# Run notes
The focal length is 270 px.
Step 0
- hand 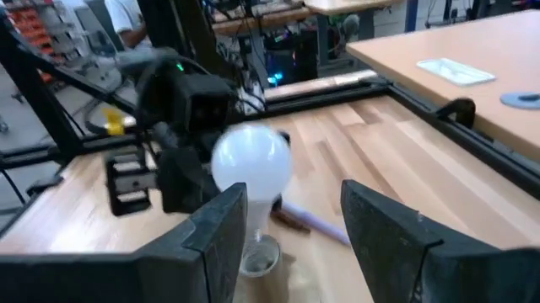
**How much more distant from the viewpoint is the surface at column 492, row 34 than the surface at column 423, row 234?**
I'd say 80.5 cm.

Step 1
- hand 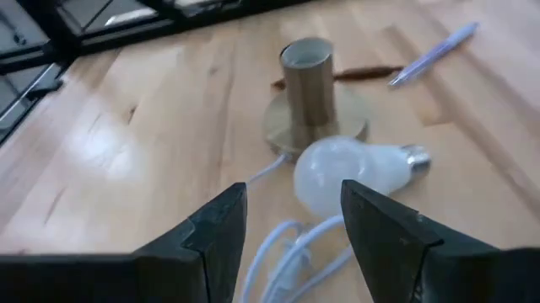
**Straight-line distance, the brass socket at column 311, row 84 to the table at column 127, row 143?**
Roughly 22.5 cm in a straight line.

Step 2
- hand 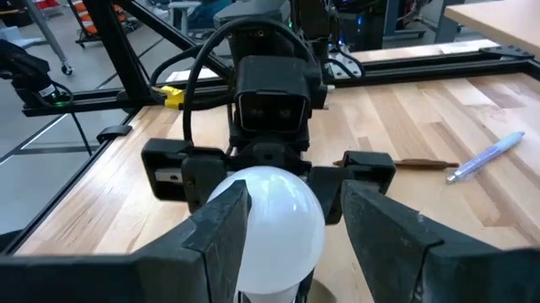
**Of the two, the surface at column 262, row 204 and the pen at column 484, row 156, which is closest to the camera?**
Looks like the surface at column 262, row 204.

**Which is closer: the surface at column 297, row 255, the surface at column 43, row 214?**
Pretty sure it's the surface at column 297, row 255.

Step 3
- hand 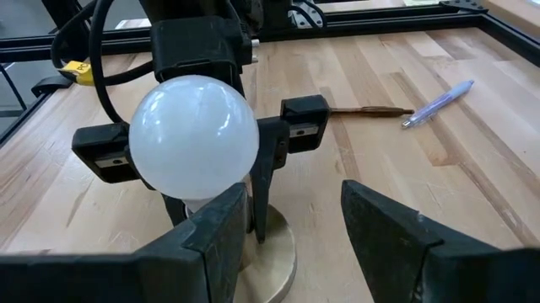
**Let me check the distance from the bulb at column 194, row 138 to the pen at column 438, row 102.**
Straight line: 32.3 cm.

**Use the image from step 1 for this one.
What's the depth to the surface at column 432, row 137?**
Around 22.7 cm.

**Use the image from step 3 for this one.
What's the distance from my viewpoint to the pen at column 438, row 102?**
32.9 cm.

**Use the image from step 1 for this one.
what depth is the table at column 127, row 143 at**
31.3 cm or so.

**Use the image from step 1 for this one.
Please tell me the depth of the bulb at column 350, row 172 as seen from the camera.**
About 16.3 cm from the camera.

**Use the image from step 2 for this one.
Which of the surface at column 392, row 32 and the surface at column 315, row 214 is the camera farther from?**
I'd go with the surface at column 392, row 32.

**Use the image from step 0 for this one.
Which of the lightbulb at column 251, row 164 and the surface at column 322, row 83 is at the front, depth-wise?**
The lightbulb at column 251, row 164 is the nearer one.

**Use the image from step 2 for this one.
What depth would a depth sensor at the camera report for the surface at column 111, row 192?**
34.3 cm or so.

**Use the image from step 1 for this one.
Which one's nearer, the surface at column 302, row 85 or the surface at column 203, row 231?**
Closer: the surface at column 203, row 231

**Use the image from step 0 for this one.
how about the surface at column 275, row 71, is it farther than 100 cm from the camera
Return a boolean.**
true

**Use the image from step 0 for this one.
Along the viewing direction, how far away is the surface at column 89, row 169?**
It's about 55.1 cm away.

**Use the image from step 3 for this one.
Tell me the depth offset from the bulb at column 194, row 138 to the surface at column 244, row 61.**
6.2 cm more distance.

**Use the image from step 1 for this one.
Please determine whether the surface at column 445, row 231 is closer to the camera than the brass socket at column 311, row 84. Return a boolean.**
true

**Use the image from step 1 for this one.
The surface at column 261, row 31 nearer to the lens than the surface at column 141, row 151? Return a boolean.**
false

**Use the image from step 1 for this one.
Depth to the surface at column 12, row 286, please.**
It's 3.5 cm away.

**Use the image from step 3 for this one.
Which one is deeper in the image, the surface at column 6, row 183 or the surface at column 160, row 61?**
The surface at column 6, row 183, I'd say.

